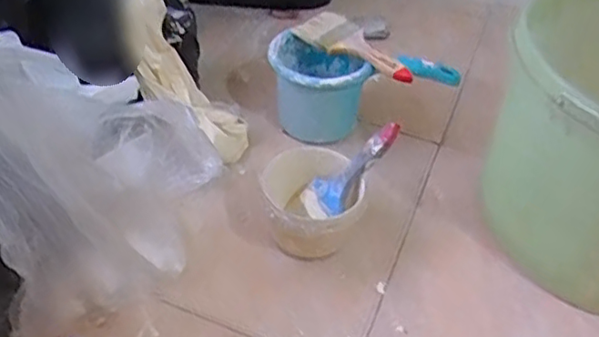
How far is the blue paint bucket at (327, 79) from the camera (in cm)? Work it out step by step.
Endpoints: (267, 56), (361, 95)
Physical span ≈ 14.4 cm
Apparent span = √((361 - 267)² + (95 - 56)²) = 102 px
Focal length ≈ 620 px
Distance from the camera = focal length · physical span / apparent span = 620 · 14.4 / 102 = 87.5 cm
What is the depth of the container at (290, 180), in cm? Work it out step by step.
Endpoints: (312, 147), (312, 258)
Physical span ≈ 13.0 cm
Apparent span = 258 - 147 = 111 px
Distance from the camera = focal length · physical span / apparent span = 620 · 13.0 / 111 = 72.6 cm
